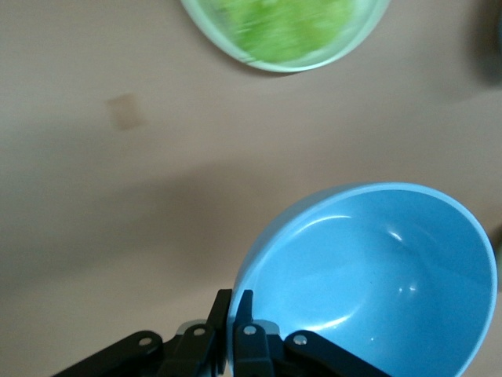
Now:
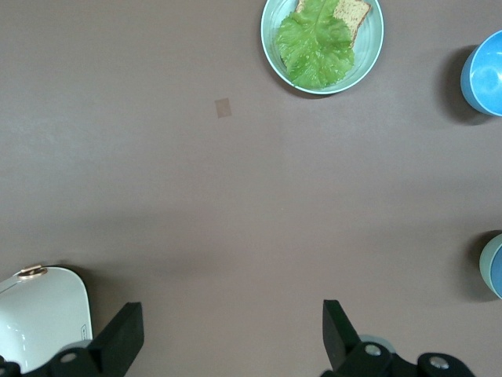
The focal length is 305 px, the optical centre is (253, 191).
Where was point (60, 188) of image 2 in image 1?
out of view
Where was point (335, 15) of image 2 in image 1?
out of view
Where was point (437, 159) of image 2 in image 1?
[461, 143]
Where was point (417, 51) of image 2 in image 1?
out of view
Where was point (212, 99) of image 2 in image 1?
[103, 100]
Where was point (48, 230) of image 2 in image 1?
out of view
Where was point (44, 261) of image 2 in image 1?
out of view
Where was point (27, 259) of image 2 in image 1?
out of view
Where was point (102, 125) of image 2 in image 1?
out of view
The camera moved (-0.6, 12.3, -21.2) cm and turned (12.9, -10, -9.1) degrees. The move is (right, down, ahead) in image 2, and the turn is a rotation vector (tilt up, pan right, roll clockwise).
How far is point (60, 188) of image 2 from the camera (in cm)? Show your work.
Match in image 1: out of view, so can't triangulate
Depth: about 52.2 cm
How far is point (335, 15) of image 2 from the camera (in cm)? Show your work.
Match in image 1: out of view, so can't triangulate
Depth: about 48.1 cm
